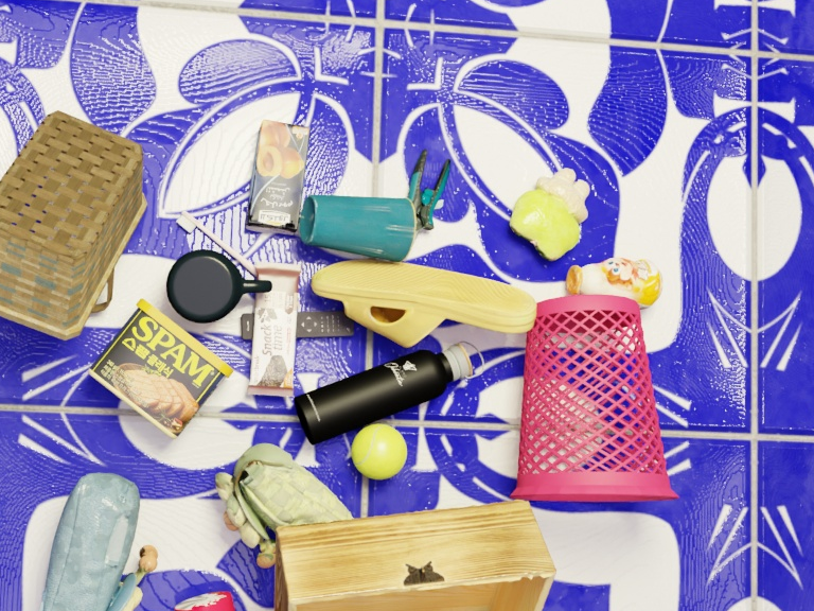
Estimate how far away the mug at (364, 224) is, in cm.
114.5
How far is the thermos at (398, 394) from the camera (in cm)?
115.9
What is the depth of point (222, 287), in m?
1.080
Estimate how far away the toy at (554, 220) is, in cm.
120.7
